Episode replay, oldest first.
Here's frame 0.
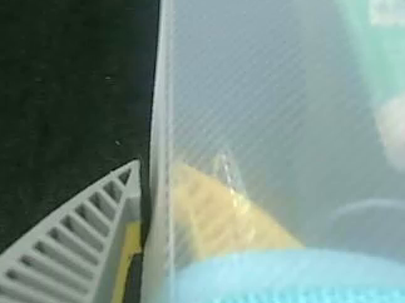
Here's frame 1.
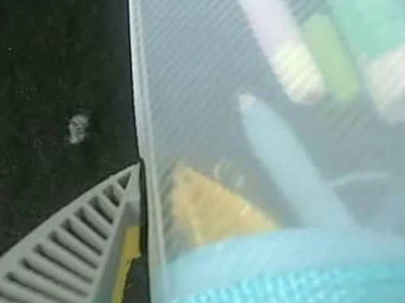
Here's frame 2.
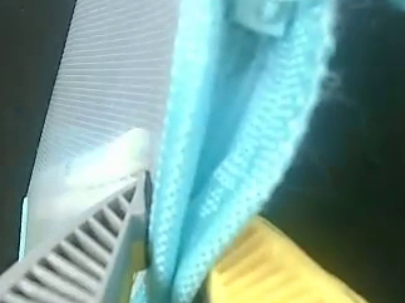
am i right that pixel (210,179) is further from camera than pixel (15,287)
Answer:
Yes
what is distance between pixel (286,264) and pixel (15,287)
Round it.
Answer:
I'd say 2 inches.
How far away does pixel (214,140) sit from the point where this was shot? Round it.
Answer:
5 inches, roughly.
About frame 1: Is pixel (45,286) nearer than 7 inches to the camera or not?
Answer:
Yes
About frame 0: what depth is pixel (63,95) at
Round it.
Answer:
Its depth is about 8 inches.
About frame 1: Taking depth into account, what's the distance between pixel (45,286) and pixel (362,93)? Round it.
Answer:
It comes to 5 inches.
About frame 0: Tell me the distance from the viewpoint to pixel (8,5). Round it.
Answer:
It's roughly 8 inches from the lens.
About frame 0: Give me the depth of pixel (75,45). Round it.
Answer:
8 inches from the camera.
